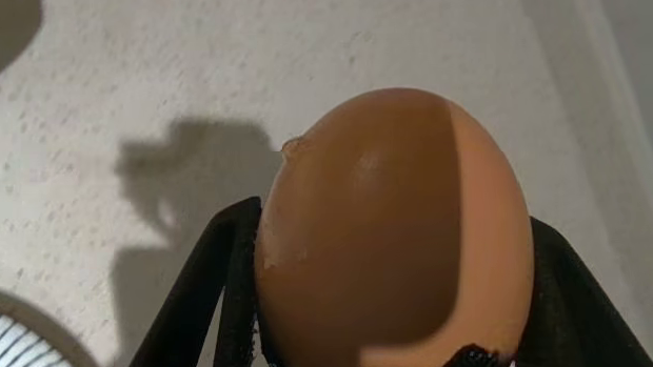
In this photo, of point (x=76, y=144) and point (x=349, y=63), the one closer to the camera is point (x=76, y=144).
In this photo, of point (x=31, y=270) and point (x=571, y=27), the one closer to the camera is point (x=31, y=270).
The photo places point (x=176, y=159) at a depth of 12.1 inches.
A string stretched from point (x=239, y=131) to point (x=571, y=27) would measure 9.2 inches.
As the crow flies, point (x=349, y=63) to point (x=79, y=114) is 5.4 inches.
Measured in 3D, the distance from point (x=76, y=144) to point (x=176, y=159) is 1.7 inches.
